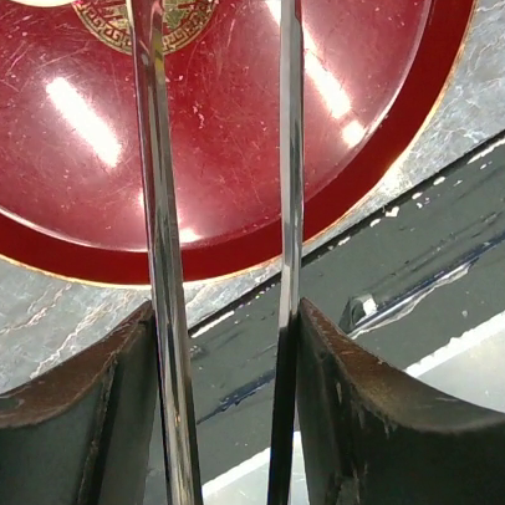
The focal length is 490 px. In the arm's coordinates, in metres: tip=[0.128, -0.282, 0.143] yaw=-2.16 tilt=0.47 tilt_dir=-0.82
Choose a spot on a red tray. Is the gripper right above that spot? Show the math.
Red tray: at (3, 128)
Going straight down, the gripper lands at: (200, 191)
Error right in the picture ~ -0.097 m
Error up in the picture ~ 0.037 m
Picture right, in the arm's axes = (cos(yaw), sin(yaw)) = (cos(-2.16), sin(-2.16)) = (-0.556, -0.831)
Picture up, in the arm's axes = (-sin(yaw), cos(yaw)) = (0.831, -0.556)
Move = error right * picture right + error up * picture up = -0.097 * (-0.556, -0.831) + 0.037 * (0.831, -0.556) = (0.085, 0.060) m
Goal = tip + move = (0.128, -0.282) + (0.085, 0.060) = (0.213, -0.222) m
Distance to move = sqrt(0.085**2 + 0.060**2) = 0.104 m
Lined up (within 0.02 m)? 0.104 >= 0.02, so no
